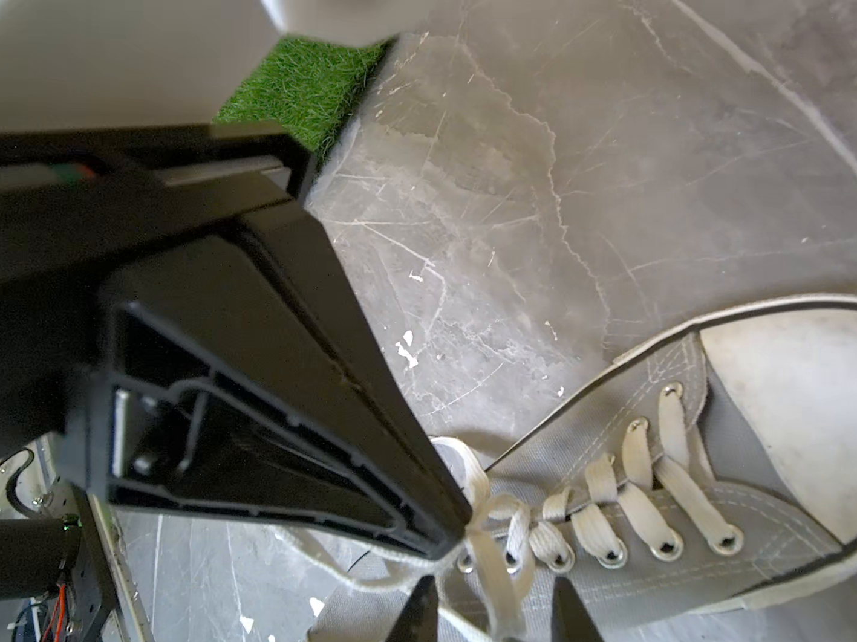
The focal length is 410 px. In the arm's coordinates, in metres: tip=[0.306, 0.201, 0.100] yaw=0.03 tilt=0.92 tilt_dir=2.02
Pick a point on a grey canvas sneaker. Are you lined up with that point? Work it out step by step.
Grey canvas sneaker: pixel (765, 449)
Where the gripper would land if lowered straight down: (593, 565)
Offset right in the image ≈ 0.065 m
Offset up in the image ≈ 0.035 m
Image right, in the arm's axes = (cos(yaw), sin(yaw)) = (cos(0.03), sin(0.03)) = (1.000, 0.030)
Image up, in the arm's axes = (-sin(yaw), cos(yaw)) = (-0.030, 1.000)
Move = offset right * image right + offset up * image up = 0.065 * (1.000, 0.030) + 0.035 * (-0.030, 1.000) = (0.064, 0.037) m
Target = tip + move = (0.306, 0.201) + (0.064, 0.037) = (0.370, 0.238) m
Distance to move = sqrt(0.064^2 + 0.037^2) = 0.074 m
Lined up (within 0.02 m)? 0.074 >= 0.02, so no
